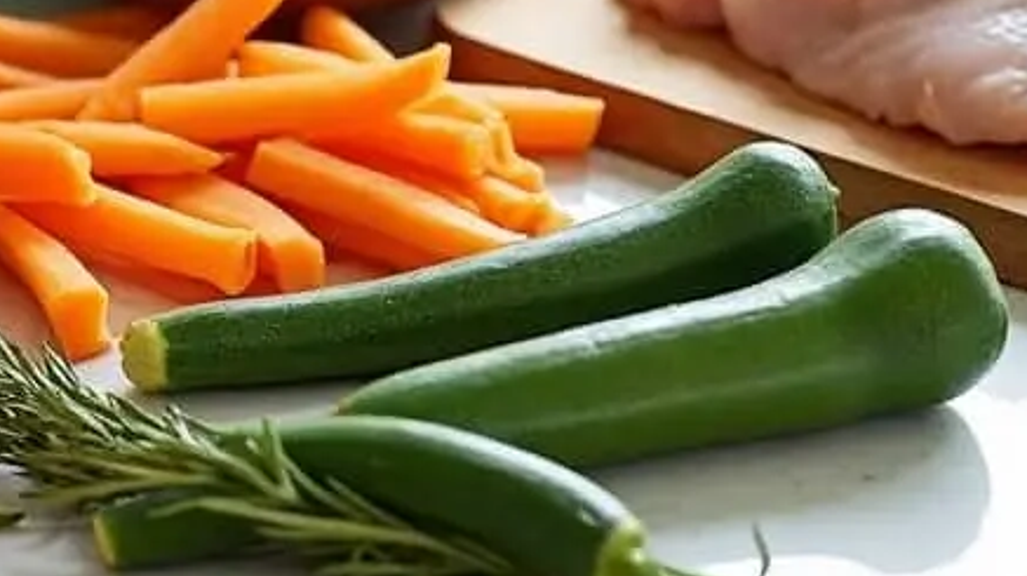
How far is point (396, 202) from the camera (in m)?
1.170
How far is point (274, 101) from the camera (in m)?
1.205
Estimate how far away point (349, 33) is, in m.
1.290
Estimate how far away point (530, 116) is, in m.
1.247
